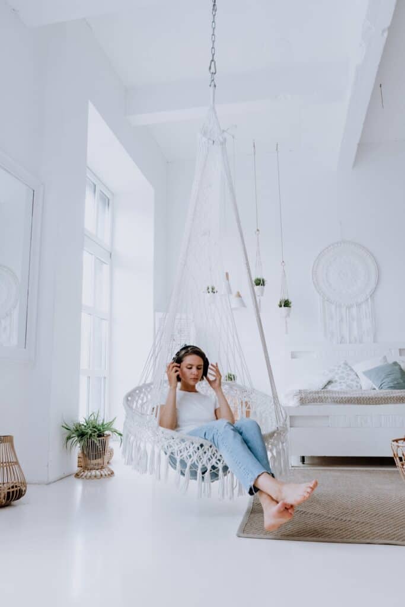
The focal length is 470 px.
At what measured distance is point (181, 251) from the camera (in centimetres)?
256

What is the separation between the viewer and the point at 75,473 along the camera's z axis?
3.06 meters

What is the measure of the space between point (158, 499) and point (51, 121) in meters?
2.49

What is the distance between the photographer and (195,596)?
50.3 inches

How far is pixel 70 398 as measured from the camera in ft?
10.3

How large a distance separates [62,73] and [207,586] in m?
3.22

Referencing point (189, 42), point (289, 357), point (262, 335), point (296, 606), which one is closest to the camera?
point (296, 606)

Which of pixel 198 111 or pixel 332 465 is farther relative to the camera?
pixel 198 111

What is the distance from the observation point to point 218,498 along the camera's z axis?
2418 millimetres

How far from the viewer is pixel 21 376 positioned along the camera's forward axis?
288cm

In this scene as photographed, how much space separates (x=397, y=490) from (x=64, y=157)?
9.42 feet

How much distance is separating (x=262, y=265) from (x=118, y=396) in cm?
209

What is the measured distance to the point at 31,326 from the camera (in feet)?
9.51

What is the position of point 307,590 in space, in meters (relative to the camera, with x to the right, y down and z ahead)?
(0.29, 0.79, 1.31)

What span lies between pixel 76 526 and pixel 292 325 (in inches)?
141

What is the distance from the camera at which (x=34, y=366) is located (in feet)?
9.59

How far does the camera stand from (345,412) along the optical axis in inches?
130

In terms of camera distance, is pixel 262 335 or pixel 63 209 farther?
pixel 63 209

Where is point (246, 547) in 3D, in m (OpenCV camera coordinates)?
(0.15, 0.86, 1.67)

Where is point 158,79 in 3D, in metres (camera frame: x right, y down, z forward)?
(-0.40, -2.03, 4.29)

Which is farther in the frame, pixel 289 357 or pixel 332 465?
pixel 289 357

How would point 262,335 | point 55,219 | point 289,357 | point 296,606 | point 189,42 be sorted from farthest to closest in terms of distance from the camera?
point 289,357, point 189,42, point 55,219, point 262,335, point 296,606

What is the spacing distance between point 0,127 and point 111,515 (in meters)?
2.17
